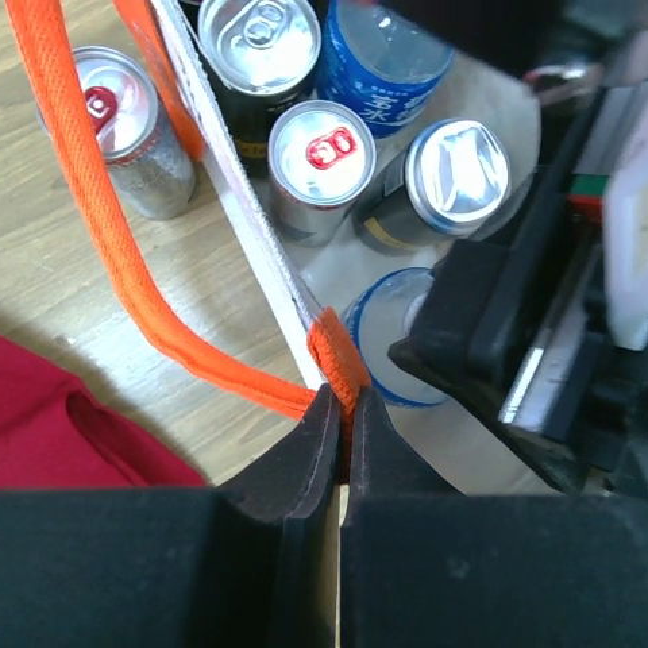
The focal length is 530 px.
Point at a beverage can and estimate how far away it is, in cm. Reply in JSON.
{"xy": [321, 145], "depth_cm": 25.7}
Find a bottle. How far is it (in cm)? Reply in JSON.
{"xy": [381, 68], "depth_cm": 23.7}
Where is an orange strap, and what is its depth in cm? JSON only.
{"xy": [61, 77], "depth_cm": 15.7}
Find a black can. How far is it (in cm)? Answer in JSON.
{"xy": [261, 43], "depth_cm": 23.7}
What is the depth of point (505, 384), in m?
0.080
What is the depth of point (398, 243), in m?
0.337
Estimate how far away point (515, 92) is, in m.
0.284
